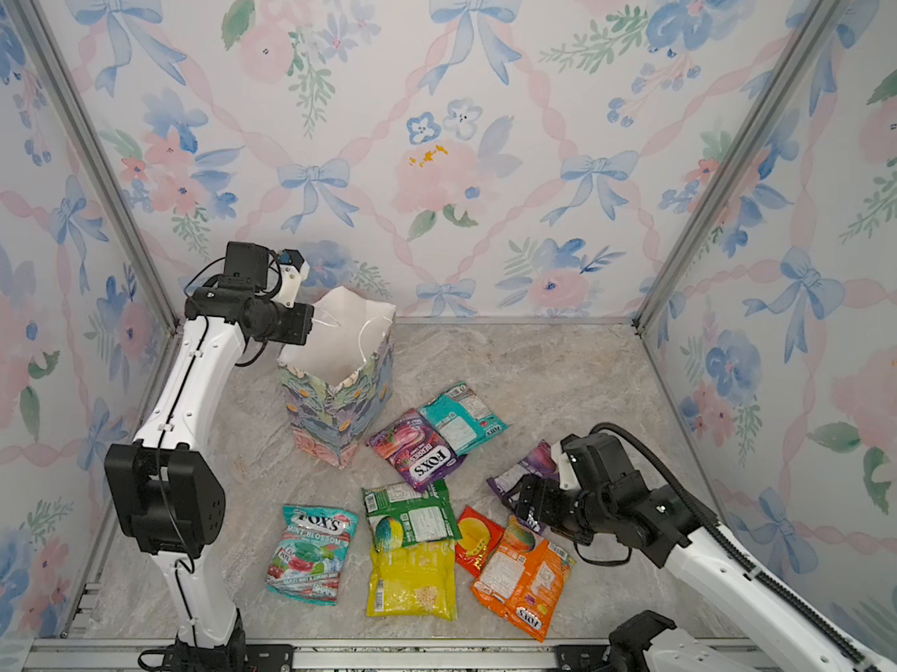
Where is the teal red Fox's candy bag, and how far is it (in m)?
(314, 548), 0.845 m
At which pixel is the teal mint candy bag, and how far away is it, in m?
(462, 417), 1.025 m
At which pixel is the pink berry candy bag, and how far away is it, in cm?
(410, 446), 97.6 cm
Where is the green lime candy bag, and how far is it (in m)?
(400, 515), 0.878 m
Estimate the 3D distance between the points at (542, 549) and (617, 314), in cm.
70.8
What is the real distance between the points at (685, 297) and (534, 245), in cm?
36.2
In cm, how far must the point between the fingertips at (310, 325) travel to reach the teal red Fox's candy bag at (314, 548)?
38.6
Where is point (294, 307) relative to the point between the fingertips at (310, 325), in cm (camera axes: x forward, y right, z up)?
-10.3, -1.0, 1.8
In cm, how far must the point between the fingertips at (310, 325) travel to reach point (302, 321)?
11.0
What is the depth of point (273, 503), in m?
0.932
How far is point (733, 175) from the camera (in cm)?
93.5
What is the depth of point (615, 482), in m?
0.597
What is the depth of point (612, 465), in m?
0.603
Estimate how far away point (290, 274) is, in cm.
78.7
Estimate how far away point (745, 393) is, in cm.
93.1
